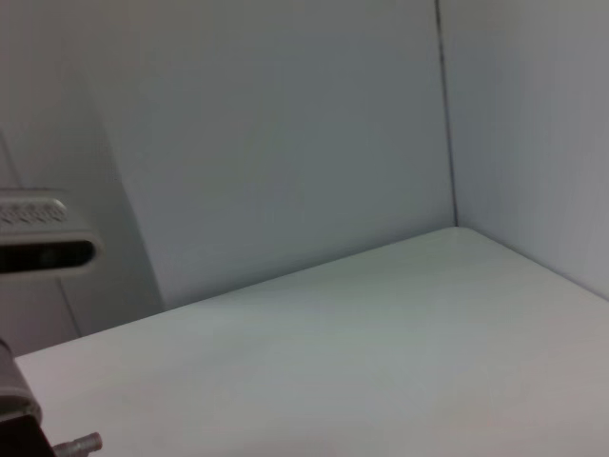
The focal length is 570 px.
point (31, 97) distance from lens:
0.827 meters
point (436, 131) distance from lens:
0.710 meters
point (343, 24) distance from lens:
0.632 meters
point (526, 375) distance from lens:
0.455 meters
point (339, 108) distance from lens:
0.662 meters
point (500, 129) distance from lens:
0.617 meters
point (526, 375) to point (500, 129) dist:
0.277 meters
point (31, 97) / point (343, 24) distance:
0.475 meters
